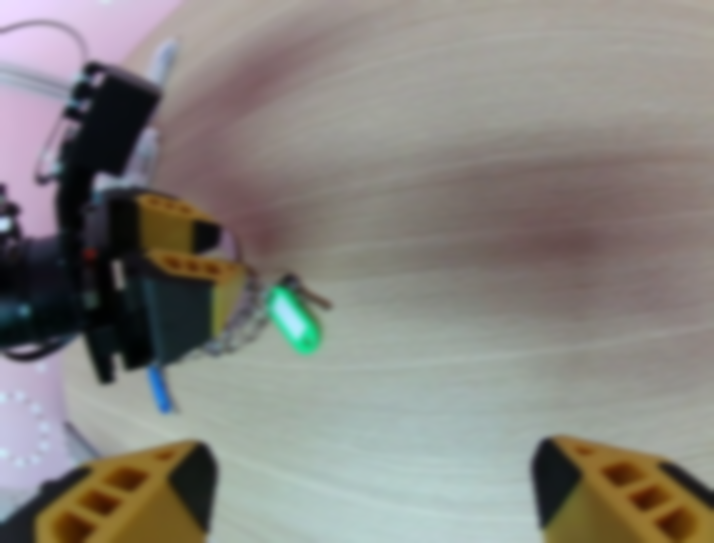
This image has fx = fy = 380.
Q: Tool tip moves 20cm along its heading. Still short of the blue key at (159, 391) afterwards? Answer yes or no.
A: no
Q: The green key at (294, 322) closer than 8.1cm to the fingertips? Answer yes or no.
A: no
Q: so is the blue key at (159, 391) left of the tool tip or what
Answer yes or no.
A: yes
